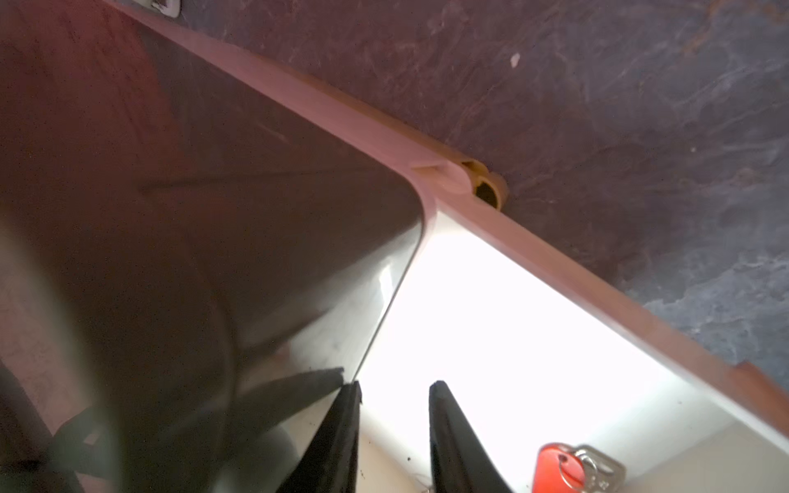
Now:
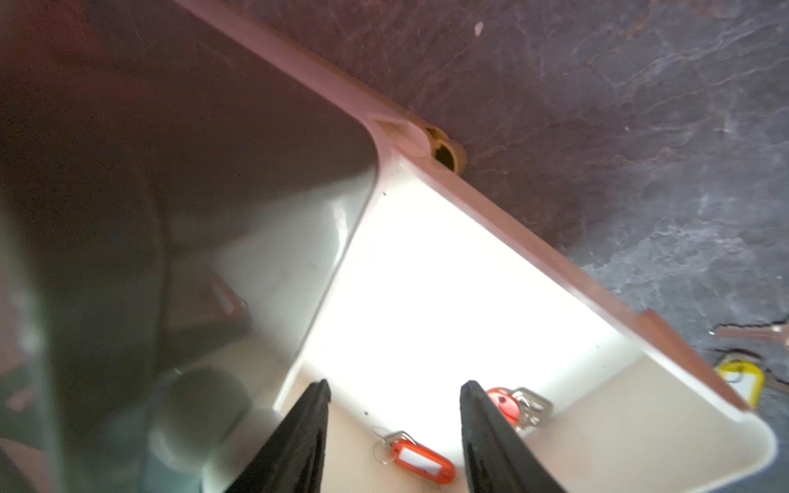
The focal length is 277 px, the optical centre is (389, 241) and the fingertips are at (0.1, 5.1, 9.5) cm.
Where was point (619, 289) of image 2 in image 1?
[698, 328]
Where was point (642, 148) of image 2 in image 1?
[715, 169]
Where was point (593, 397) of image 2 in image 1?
[678, 464]
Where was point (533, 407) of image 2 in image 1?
[600, 470]
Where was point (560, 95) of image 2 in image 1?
[610, 119]
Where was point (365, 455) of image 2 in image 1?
out of view
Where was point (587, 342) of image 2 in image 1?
[665, 397]
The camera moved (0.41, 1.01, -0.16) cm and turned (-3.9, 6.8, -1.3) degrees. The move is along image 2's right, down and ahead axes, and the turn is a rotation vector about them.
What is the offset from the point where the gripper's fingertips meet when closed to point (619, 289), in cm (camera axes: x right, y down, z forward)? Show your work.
Same point in image 1: (698, 328)
Lens distortion: small, but non-square pixels can throw off triangulation
Estimated depth ≈ 20.0 cm
Right of the camera ≈ 16.6 cm
Down from the camera ≈ 3.2 cm
Offset = (right, down, depth) − fingertips = (16.6, 3.2, 20.0) − (0.1, 5.1, 9.5) = (16.5, -1.9, 10.5) cm
Would closing now pinch that exact spot? no
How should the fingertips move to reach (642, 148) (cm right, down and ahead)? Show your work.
Same point in image 1: (715, 169)
Lens distortion: small, but non-square pixels can throw off triangulation
Estimated depth ≈ 17.3 cm
Right of the camera ≈ 15.8 cm
Down from the camera ≈ -5.4 cm
Offset = (right, down, depth) − fingertips = (15.8, -5.4, 17.3) − (0.1, 5.1, 9.5) = (15.7, -10.5, 7.8) cm
Would closing now pinch that exact spot? no
